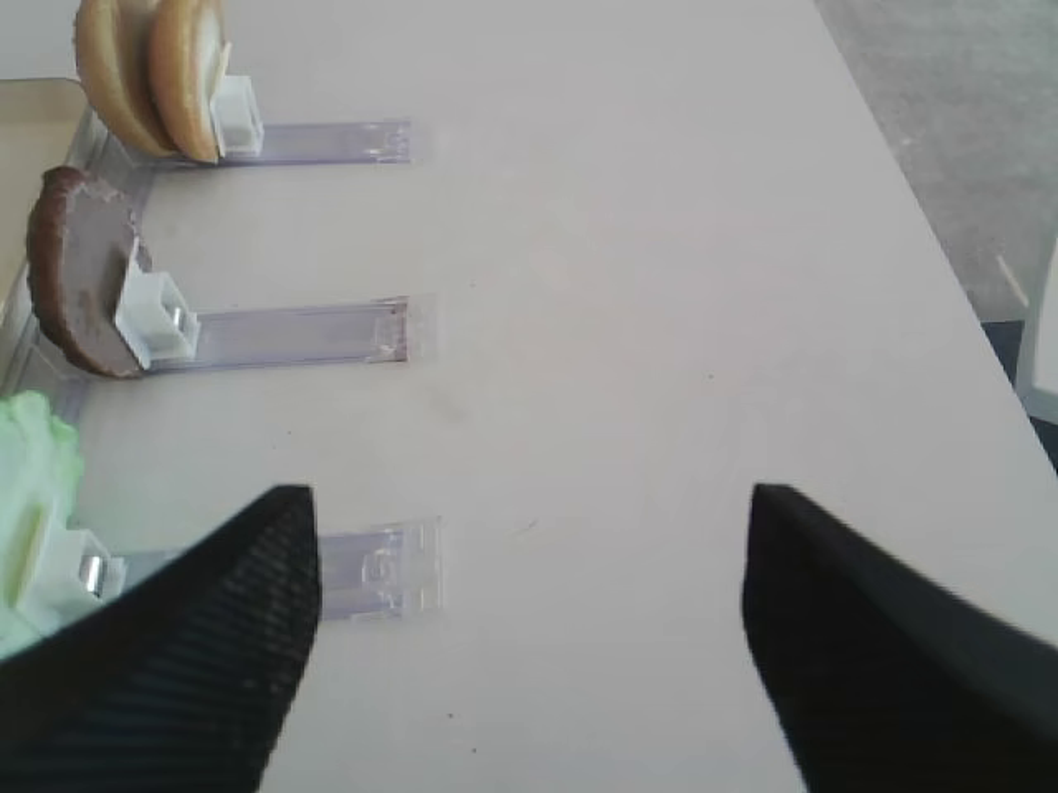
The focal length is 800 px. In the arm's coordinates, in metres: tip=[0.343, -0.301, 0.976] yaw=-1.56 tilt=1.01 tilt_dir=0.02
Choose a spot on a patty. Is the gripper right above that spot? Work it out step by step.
Patty: at (83, 273)
Going straight down, the gripper lands at: (534, 766)
Offset right in the picture ≈ -0.162 m
Offset up in the picture ≈ 0.151 m
Picture right, in the arm's axes = (cos(yaw), sin(yaw)) = (cos(-1.56), sin(-1.56)) = (0.011, -1.000)
Picture up, in the arm's axes = (-sin(yaw), cos(yaw)) = (1.000, 0.011)
Move = offset right × picture right + offset up × picture up = -0.162 × (0.011, -1.000) + 0.151 × (1.000, 0.011) = (0.149, 0.164) m
Goal = tip + move = (0.343, -0.301) + (0.149, 0.164) = (0.492, -0.137) m
Distance to move = √(0.149² + 0.164²) = 0.222 m
Lined up (within 0.02 m)? 0.222 ≥ 0.02, so no
